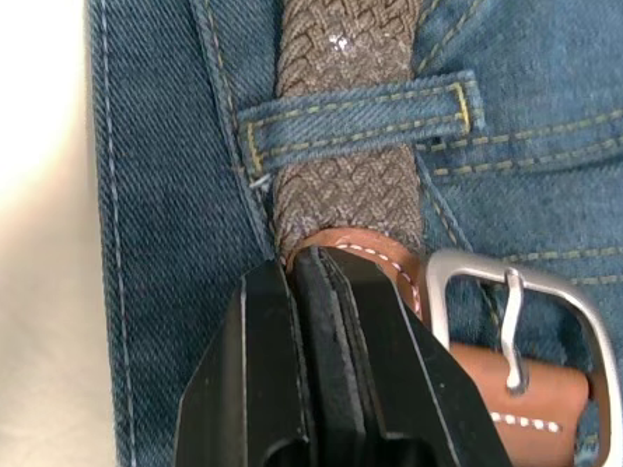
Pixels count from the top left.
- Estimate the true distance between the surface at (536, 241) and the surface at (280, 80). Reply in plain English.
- Close to 6.1 centimeters.
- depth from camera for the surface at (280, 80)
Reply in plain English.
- It's 11.0 centimeters away.
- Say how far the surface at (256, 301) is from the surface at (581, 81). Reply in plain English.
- About 9.4 centimeters apart.
